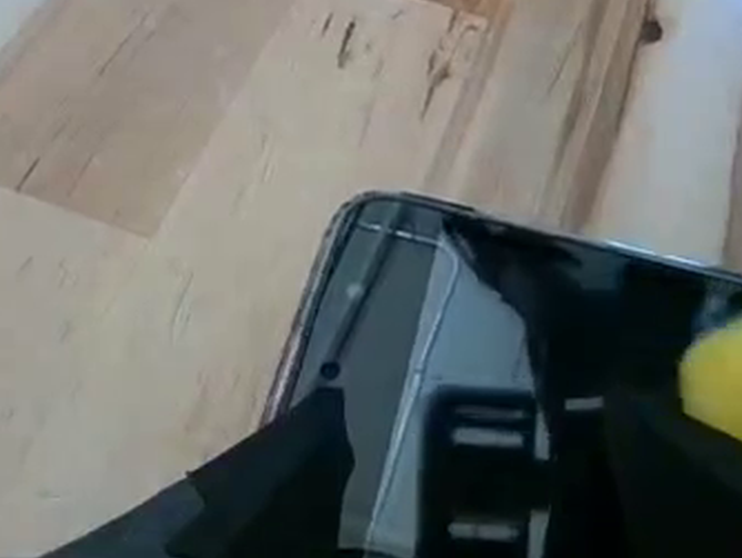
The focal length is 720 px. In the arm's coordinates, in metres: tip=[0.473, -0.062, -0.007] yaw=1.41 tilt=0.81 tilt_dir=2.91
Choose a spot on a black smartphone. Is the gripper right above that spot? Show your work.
Black smartphone: pixel (429, 334)
Going straight down, the gripper lands at: (479, 434)
Gap right in the picture ≈ -0.008 m
Gap up in the picture ≈ 0.016 m
Picture right, in the arm's axes = (cos(yaw), sin(yaw)) = (cos(1.41), sin(1.41)) = (0.160, 0.987)
Picture up, in the arm's axes = (-sin(yaw), cos(yaw)) = (-0.987, 0.160)
Move = gap right × picture right + gap up × picture up = -0.008 × (0.160, 0.987) + 0.016 × (-0.987, 0.160) = (-0.017, -0.005) m
Goal = tip + move = (0.473, -0.062) + (-0.017, -0.005) = (0.456, -0.067) m
Length of the move = √((-0.017)² + (-0.005)²) = 0.018 m
Lined up (within 0.02 m)? 0.018 < 0.02, so yes
